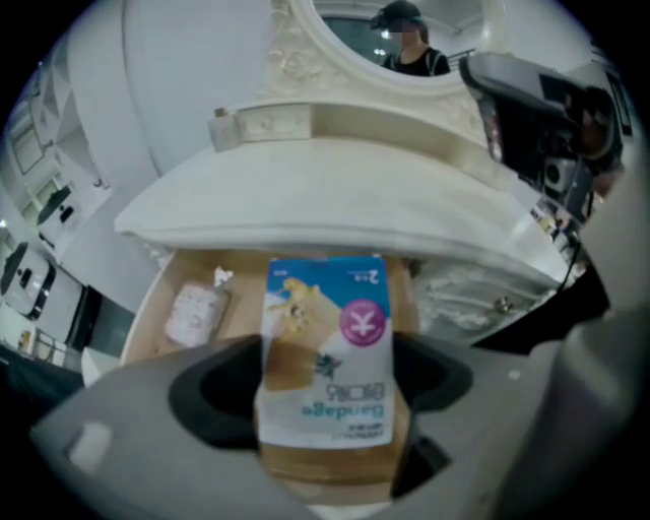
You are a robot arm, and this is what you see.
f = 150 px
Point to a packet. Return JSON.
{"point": [325, 335]}
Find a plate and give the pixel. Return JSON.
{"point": null}
